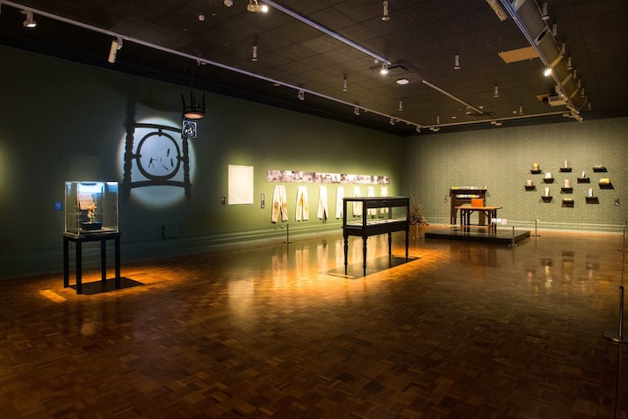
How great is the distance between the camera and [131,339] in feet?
13.2

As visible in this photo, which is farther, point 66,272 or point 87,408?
point 66,272

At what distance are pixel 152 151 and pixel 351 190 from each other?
297 inches

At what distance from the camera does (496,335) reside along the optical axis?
3893mm

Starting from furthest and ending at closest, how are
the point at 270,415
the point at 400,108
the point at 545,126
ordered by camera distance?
the point at 545,126, the point at 400,108, the point at 270,415

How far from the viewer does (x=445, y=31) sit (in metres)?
6.00

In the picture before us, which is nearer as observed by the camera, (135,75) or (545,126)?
(135,75)

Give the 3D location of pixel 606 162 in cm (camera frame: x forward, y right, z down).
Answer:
(1293, 989, -161)

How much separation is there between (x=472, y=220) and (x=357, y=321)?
12.1 metres

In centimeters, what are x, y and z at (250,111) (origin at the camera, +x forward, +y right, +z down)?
(1085, -170, -268)

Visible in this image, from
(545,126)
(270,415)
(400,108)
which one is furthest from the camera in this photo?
(545,126)

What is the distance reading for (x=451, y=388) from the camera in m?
2.83

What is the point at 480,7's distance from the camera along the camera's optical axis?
518cm

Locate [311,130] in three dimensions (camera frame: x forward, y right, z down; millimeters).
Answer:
(12807, -72, -2556)

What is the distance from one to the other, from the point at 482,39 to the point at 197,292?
5961 millimetres

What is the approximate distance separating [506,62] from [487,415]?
700cm

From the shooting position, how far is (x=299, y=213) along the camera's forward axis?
12.3 meters

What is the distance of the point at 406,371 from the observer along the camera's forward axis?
315 cm

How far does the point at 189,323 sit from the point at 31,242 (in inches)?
182

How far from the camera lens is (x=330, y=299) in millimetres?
5342

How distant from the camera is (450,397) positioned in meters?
2.71

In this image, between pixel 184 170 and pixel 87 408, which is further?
pixel 184 170

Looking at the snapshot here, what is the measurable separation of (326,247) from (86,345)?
704 cm
